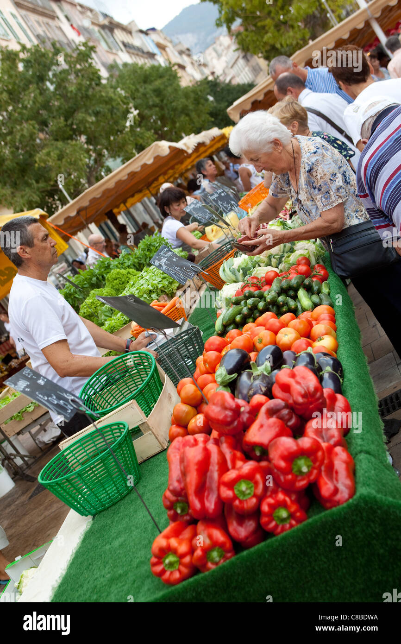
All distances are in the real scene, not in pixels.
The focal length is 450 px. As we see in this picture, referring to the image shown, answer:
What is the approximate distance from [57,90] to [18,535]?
61.6 feet

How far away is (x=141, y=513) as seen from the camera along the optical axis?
2023 mm

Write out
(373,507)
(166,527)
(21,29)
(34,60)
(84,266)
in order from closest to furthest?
(373,507), (166,527), (84,266), (34,60), (21,29)

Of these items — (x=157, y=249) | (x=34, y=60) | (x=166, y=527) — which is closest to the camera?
(x=166, y=527)

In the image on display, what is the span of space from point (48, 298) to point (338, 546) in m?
2.25

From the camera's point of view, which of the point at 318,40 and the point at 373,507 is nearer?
the point at 373,507

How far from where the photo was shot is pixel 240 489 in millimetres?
1471

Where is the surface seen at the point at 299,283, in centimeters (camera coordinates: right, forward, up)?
(65, 295, 25)

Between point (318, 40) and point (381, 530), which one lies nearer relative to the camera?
point (381, 530)

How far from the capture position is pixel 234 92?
53562mm

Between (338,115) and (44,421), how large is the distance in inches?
272

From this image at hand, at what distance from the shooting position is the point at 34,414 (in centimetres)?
649

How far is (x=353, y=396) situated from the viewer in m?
1.78

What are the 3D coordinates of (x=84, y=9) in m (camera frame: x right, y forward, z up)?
(-10.68, 41.62, 28.83)

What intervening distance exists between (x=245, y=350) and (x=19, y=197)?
17.4 meters

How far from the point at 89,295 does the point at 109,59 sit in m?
46.1

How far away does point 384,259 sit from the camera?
283cm

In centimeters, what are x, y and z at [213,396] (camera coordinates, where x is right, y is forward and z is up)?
(5, 175, -29)

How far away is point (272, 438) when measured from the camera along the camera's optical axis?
156 cm

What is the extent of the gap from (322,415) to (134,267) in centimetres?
516

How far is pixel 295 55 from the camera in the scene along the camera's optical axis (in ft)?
31.9

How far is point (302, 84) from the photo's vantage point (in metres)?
5.03

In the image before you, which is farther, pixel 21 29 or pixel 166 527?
pixel 21 29
